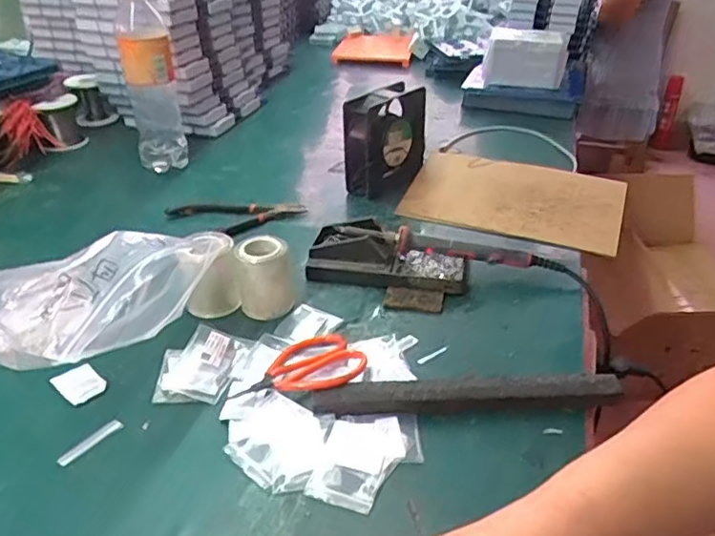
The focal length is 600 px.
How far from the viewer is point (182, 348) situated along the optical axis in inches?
20.72

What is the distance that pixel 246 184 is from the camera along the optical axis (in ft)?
2.670

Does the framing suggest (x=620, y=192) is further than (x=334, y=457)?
Yes

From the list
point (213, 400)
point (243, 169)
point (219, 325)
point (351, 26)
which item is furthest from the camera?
point (351, 26)

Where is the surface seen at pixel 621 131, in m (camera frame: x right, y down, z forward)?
(0.810, -0.420, 1.796)

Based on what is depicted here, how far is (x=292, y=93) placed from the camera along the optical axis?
112.3 cm

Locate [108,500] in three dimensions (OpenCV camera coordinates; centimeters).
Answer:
(-16.6, 15.5, 41.6)

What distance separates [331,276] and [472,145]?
16.45 inches

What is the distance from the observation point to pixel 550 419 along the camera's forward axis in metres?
0.452

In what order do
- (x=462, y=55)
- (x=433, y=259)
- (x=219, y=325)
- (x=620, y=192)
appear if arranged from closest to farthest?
1. (x=219, y=325)
2. (x=433, y=259)
3. (x=620, y=192)
4. (x=462, y=55)

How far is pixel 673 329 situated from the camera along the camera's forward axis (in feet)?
4.034

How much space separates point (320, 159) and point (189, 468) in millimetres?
528

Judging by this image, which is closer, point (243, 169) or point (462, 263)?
point (462, 263)

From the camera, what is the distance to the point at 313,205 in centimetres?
77.0

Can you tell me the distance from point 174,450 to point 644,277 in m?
1.301

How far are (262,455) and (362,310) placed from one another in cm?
19.6

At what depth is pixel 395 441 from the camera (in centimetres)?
44.1

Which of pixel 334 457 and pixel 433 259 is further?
pixel 433 259

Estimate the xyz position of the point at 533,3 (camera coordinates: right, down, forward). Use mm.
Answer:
(380, -573, 1281)

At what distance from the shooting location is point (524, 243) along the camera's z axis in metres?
0.673

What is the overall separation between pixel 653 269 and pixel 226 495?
4.365 feet

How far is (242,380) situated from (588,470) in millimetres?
288

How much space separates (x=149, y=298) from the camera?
53.1 cm
